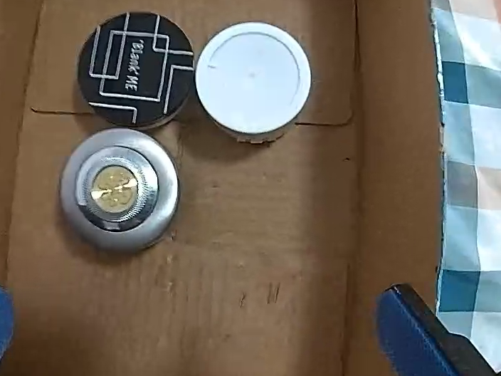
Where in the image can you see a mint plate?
There isn't a mint plate in this view.
For this image, determine the depth of the black-lidded tin at (136, 71). Round it.
It's roughly 27 centimetres from the lens.
how wide is the white jar at (254, 82), more than 10 centimetres?
no
